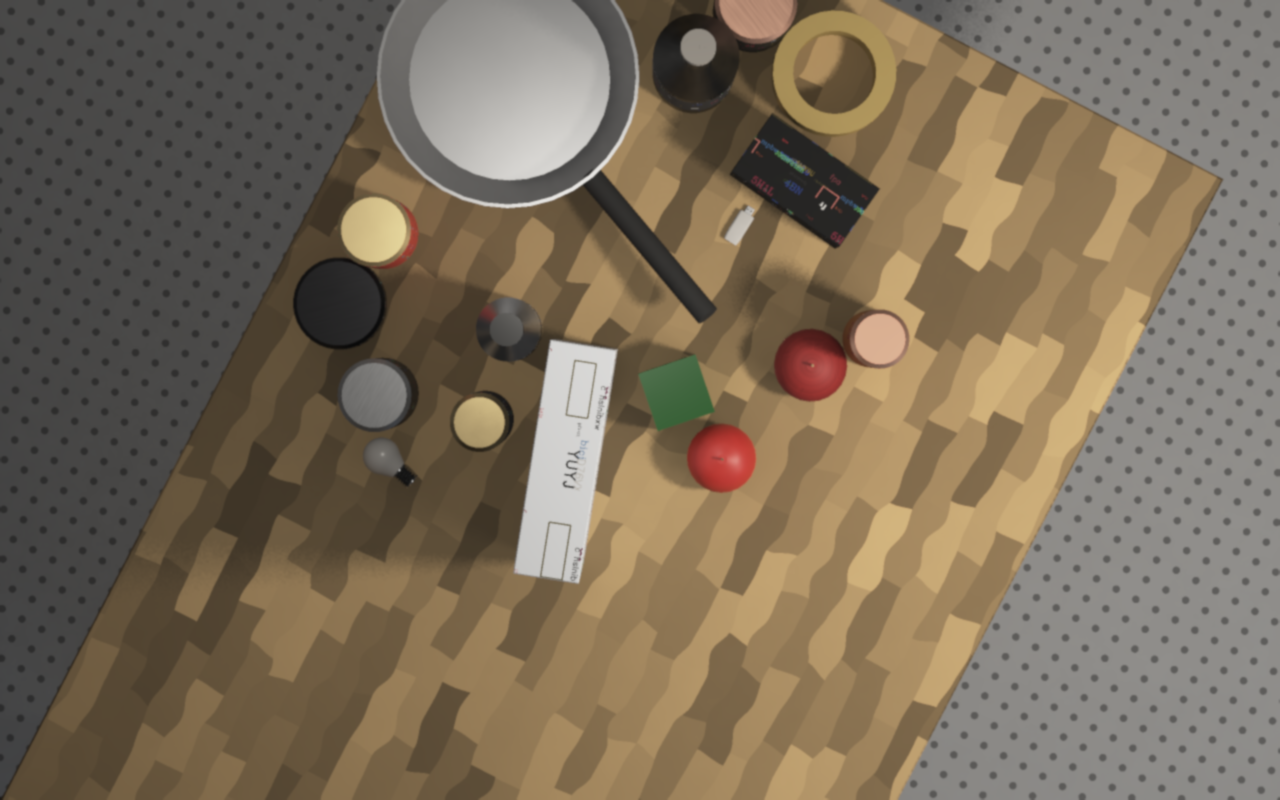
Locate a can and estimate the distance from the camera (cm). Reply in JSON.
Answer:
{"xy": [339, 303], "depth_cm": 335.2}

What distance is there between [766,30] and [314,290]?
1.572ft

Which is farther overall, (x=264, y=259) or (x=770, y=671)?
(x=264, y=259)

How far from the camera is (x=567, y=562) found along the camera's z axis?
121.66 inches

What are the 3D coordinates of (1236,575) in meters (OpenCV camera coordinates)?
(0.680, 0.200, 4.159)

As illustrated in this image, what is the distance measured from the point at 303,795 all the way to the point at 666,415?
492mm

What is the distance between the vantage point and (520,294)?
11.112 ft

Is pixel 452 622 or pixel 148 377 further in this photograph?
pixel 148 377

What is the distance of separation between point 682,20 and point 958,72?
326 millimetres

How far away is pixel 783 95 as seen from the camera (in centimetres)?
333.6

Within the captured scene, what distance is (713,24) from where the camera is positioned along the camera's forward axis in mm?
3181

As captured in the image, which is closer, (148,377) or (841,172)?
(841,172)

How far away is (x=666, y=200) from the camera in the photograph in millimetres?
3386

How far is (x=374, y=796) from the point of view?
3395 millimetres

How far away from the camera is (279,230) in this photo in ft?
13.622

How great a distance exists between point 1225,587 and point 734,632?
961 mm

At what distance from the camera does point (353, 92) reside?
4149mm

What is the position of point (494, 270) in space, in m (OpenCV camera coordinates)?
(-0.135, -0.120, 3.387)
